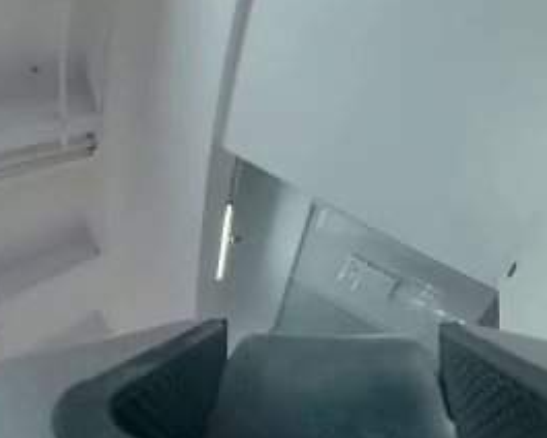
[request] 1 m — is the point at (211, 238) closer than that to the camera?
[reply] No.
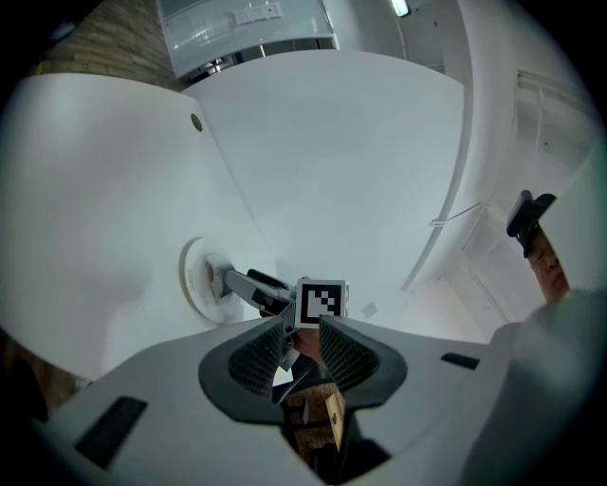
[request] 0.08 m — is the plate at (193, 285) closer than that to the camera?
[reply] No.
